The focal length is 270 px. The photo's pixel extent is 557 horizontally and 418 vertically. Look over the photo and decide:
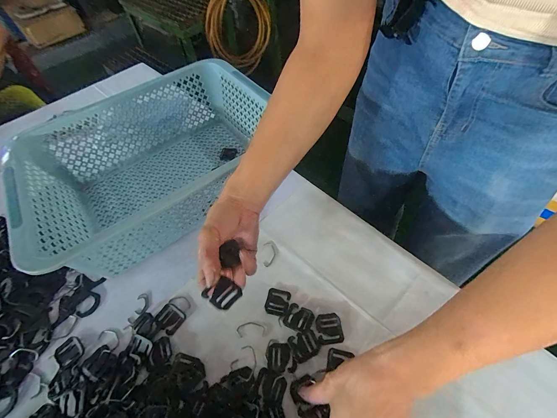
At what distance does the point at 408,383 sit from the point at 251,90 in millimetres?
453

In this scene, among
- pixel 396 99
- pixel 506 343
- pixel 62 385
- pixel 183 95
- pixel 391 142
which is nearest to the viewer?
pixel 506 343

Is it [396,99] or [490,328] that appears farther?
[396,99]

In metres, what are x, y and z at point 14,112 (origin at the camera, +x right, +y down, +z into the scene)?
(-0.769, -0.281, 0.779)

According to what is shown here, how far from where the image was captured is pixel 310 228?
1.395 feet

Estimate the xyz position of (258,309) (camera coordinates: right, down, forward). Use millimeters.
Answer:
(-27, 134, 359)

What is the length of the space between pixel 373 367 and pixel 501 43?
1.162ft

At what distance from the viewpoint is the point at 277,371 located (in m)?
0.314

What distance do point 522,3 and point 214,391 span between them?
504 millimetres

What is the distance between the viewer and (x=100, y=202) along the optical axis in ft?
1.578

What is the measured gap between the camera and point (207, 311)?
1.181ft

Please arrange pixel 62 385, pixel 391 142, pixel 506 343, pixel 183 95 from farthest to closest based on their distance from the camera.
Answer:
pixel 183 95 > pixel 391 142 > pixel 62 385 > pixel 506 343

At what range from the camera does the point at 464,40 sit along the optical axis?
0.300 m

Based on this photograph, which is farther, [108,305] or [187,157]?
[187,157]

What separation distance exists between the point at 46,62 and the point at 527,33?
2.884m

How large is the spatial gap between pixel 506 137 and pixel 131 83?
0.918 metres

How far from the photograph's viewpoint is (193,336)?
34.3 cm

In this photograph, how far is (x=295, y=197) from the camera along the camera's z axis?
1.527 feet

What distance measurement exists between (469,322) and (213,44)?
158.0 centimetres

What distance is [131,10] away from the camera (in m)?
1.958

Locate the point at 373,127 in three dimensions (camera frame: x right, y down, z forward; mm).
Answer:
(171, -147, 485)

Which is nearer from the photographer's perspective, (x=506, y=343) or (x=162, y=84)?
(x=506, y=343)

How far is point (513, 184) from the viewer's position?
0.368 m
